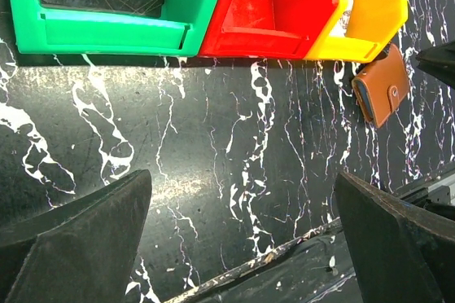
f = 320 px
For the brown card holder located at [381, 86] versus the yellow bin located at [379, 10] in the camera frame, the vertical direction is down.
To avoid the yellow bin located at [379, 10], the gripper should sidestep left.
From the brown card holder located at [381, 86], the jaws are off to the left as seen in the photo.
